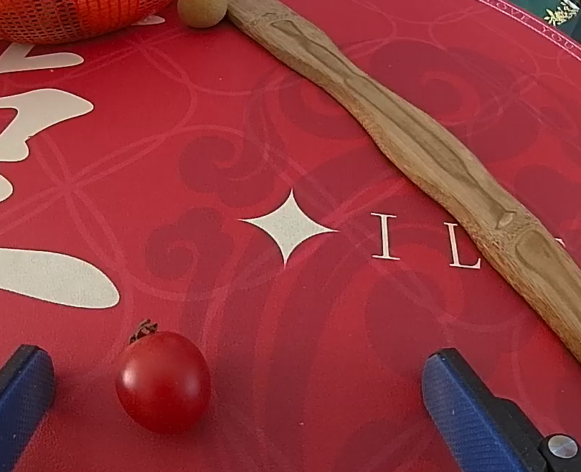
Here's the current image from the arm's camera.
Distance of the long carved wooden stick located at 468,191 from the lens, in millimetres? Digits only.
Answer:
146
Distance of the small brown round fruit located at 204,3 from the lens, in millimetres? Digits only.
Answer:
191
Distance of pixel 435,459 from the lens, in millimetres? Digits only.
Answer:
103
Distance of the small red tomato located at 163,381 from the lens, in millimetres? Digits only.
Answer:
90
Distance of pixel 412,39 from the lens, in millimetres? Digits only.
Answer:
221
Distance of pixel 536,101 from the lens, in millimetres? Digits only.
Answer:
203
